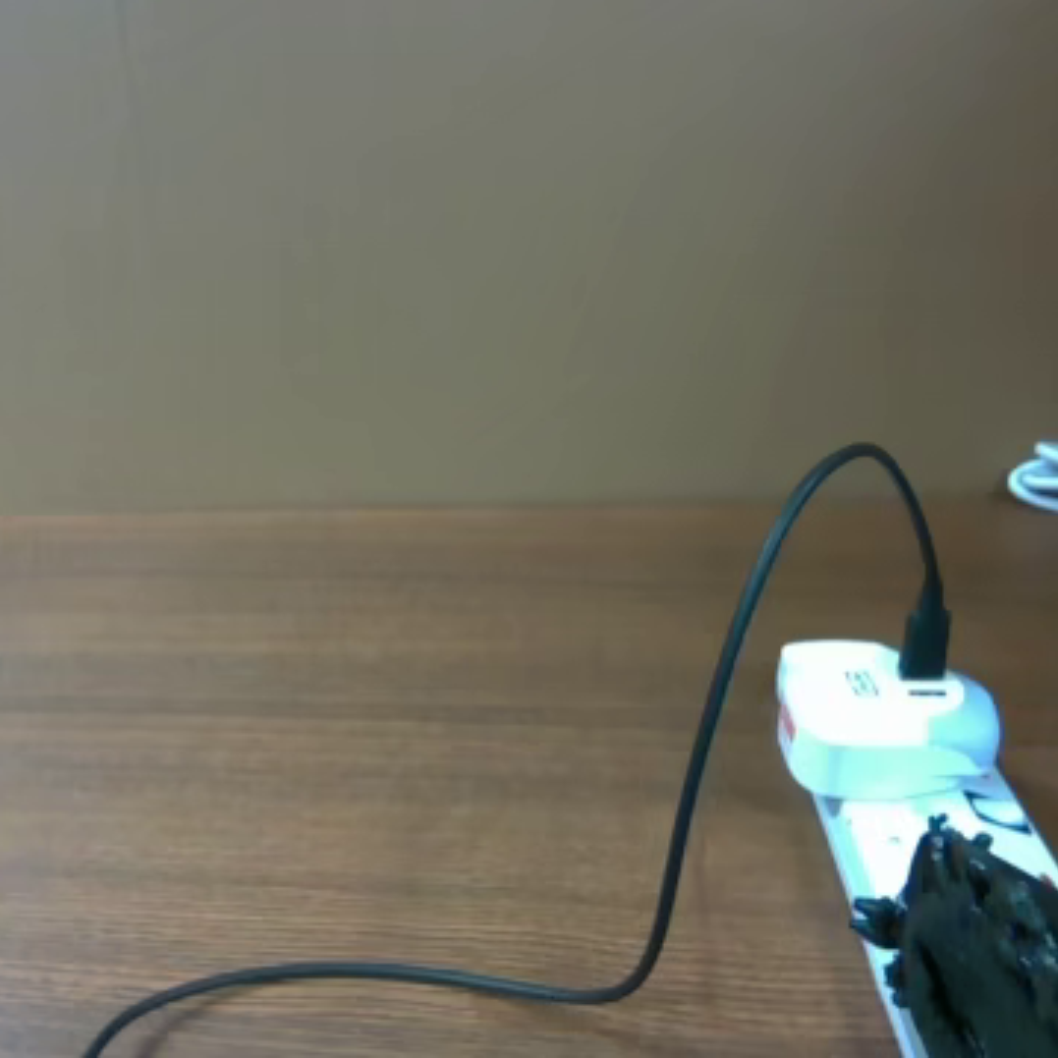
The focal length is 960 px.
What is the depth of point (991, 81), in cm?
51.5
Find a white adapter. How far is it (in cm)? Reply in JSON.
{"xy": [885, 735], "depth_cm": 31.7}
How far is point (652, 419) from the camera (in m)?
0.615
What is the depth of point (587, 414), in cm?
61.6
